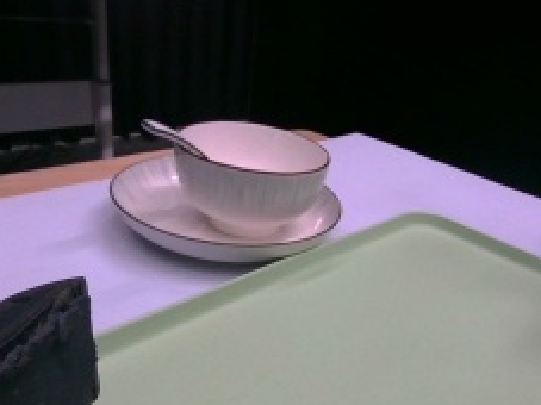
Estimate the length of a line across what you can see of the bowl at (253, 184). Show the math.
True size ≈ 10.3 cm
Edges: (176, 161), (317, 197)
Size in the image = sqrt((317 - 176)^2 + (197 - 161)^2) = 146 px
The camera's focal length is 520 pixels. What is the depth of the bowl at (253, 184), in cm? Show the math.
Distance = focal length * true size / size in the image = 520 * 10.3 / 146 = 36.7 cm
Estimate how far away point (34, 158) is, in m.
2.034
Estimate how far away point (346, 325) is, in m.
0.326
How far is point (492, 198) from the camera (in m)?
0.586
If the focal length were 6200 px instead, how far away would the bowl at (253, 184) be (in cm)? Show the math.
Distance = focal length * true size / size in the image = 6200 * 10.3 / 146 = 437.4 cm
